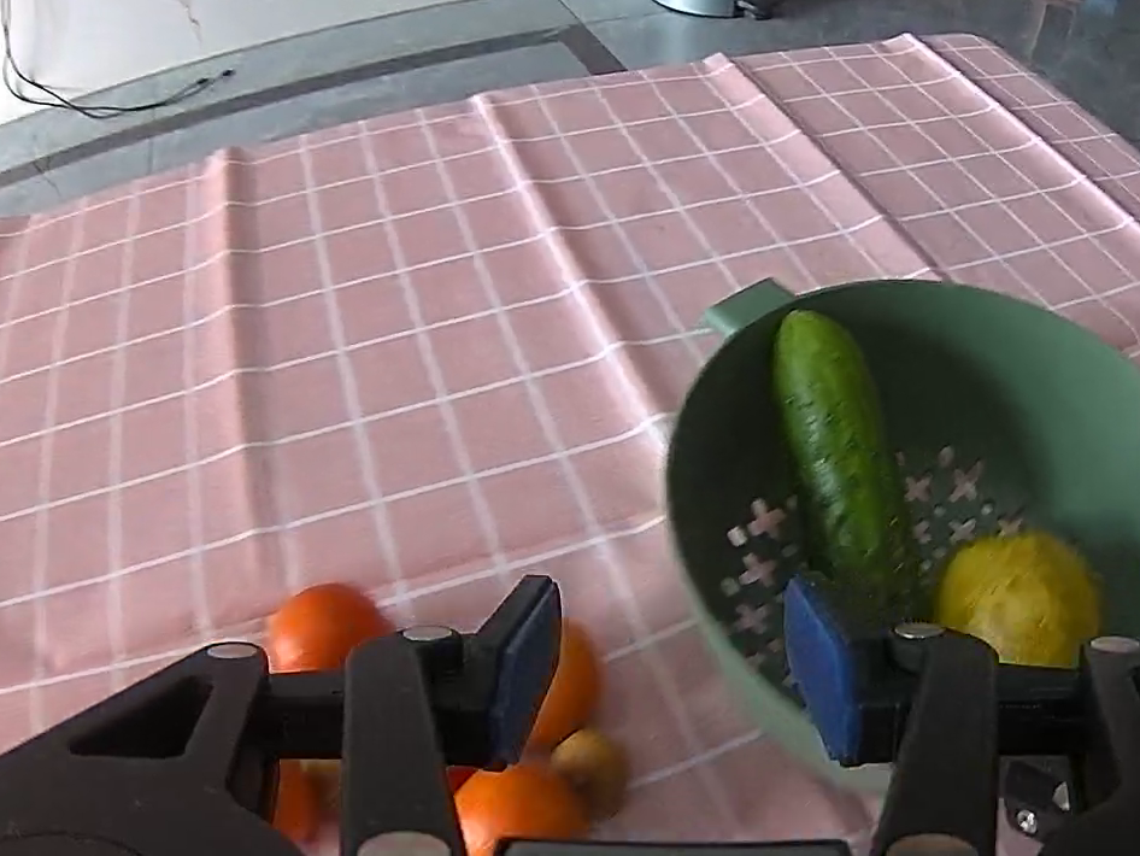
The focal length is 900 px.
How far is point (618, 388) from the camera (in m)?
0.391
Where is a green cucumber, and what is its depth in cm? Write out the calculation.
Location: (823, 383)
Edge pixels: (810, 311), (873, 602)
Apparent span = √((873 − 810)² + (602 − 311)²) = 298 px
Actual span ≈ 10.0 cm
Distance = focal length × actual span / apparent span = 900 × 10.0 / 298 = 30.2 cm
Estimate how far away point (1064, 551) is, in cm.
27.2
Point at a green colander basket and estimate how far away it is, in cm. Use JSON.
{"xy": [1011, 410], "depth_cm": 34.2}
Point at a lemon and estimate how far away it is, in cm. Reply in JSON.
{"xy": [1024, 590], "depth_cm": 26.0}
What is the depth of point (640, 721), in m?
0.286
